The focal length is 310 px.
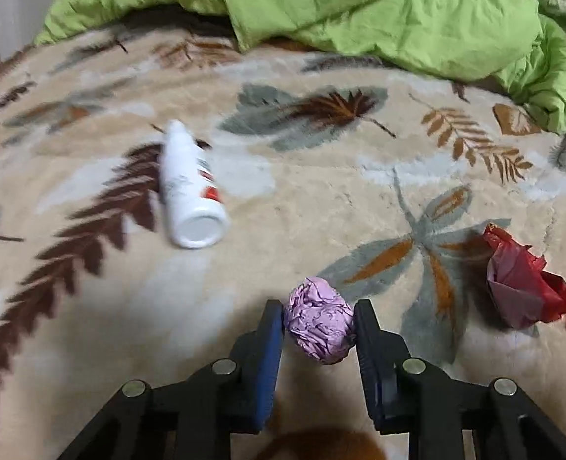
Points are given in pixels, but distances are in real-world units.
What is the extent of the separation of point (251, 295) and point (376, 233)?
0.084 meters

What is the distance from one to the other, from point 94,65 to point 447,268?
1.440 ft

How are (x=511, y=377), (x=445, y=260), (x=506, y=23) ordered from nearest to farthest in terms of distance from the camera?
(x=511, y=377) → (x=445, y=260) → (x=506, y=23)

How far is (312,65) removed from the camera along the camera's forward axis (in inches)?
13.20

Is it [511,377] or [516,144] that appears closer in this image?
[511,377]

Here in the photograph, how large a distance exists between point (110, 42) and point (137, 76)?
16.1 cm

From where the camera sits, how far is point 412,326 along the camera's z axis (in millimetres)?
140

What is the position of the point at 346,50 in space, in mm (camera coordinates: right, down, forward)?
(87, -265, 387)

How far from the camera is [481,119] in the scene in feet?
1.052

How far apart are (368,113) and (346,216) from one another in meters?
0.144

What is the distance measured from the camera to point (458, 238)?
0.593 ft

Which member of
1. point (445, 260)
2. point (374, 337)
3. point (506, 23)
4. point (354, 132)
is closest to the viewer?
point (374, 337)

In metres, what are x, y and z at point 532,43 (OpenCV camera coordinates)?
(0.458, -0.363, 0.348)

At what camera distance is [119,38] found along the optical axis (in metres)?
0.342

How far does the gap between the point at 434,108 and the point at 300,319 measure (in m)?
0.319

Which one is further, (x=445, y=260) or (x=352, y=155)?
(x=352, y=155)

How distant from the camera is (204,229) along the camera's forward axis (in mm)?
149

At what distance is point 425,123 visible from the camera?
280mm

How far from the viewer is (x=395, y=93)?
31.8 centimetres

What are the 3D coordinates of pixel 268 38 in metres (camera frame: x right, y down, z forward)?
(-0.028, -0.272, 0.373)

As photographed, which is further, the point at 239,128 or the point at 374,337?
the point at 239,128

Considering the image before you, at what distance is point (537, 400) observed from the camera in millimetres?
105

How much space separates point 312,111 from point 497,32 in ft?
1.324
